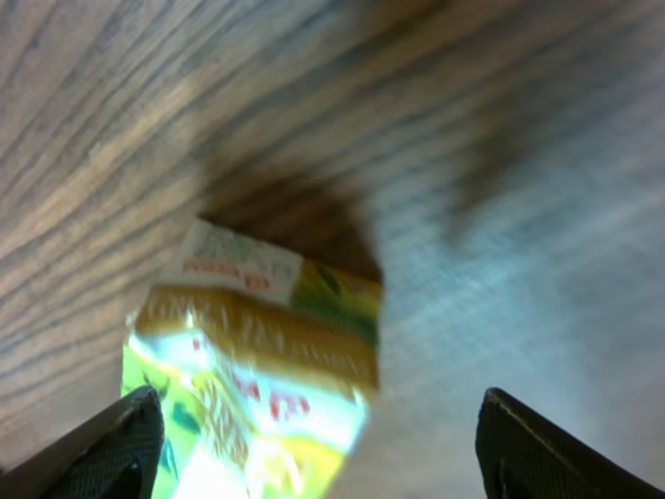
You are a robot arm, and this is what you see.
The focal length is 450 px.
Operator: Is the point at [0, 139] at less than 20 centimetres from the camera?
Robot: yes
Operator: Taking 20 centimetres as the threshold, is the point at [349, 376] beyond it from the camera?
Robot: no
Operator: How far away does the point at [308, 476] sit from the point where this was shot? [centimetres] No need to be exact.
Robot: approx. 10 centimetres
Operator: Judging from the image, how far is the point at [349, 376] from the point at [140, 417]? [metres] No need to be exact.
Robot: approx. 0.04 metres
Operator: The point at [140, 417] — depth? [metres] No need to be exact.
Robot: approx. 0.08 metres
